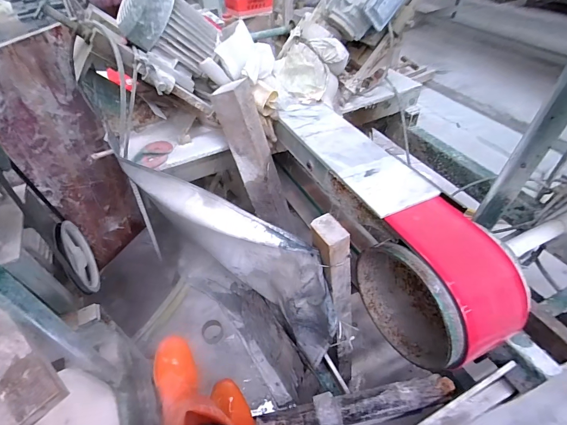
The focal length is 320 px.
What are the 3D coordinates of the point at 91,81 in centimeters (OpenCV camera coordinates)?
(-54.1, -36.7, 87.0)

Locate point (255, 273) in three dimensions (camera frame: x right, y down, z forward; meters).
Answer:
(-0.092, 0.200, 1.014)

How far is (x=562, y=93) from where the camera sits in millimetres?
767

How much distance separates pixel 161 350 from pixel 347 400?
1.512ft

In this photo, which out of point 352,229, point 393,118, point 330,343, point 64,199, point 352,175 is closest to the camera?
point 352,175

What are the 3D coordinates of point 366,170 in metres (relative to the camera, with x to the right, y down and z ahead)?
(0.184, -0.093, 0.738)

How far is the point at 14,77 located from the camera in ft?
2.818

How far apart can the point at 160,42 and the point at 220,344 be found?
1.026 metres

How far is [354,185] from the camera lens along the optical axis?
2.331ft

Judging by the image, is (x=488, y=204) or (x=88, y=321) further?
(x=488, y=204)

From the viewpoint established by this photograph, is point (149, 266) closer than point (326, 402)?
No

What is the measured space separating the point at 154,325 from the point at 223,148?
783mm

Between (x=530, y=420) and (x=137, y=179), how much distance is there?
56.26 inches

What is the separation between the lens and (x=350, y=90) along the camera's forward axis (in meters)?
1.047

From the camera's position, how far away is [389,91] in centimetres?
114.3

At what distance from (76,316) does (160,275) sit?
707mm

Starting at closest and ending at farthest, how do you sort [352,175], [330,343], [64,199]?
1. [352,175]
2. [330,343]
3. [64,199]

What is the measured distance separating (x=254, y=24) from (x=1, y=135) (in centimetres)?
162.7

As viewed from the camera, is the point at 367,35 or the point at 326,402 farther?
the point at 367,35

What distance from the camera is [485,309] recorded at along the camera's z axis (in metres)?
0.560

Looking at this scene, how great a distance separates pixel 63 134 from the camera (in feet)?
3.464

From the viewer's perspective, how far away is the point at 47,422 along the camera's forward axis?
0.665m

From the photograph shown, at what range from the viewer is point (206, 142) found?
965mm
